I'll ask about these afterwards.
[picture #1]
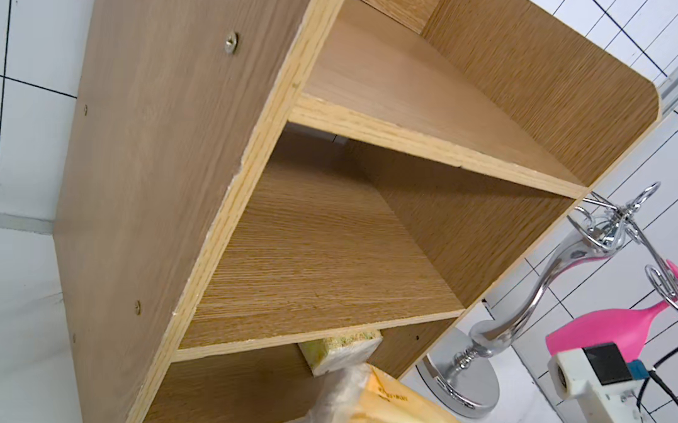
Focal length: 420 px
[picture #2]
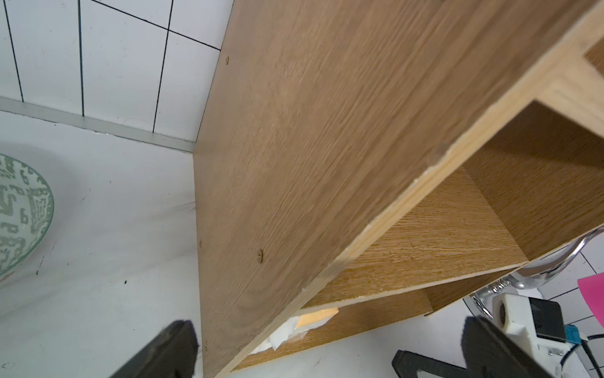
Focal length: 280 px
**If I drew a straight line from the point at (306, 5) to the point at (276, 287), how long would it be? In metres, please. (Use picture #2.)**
0.143 m.

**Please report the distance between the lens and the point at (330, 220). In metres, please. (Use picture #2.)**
0.116 m.

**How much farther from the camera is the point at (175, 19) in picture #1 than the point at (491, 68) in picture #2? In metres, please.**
0.150 m.

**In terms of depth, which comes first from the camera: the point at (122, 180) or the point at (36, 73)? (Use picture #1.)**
The point at (122, 180).

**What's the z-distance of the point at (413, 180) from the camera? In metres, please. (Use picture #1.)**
0.488 m.

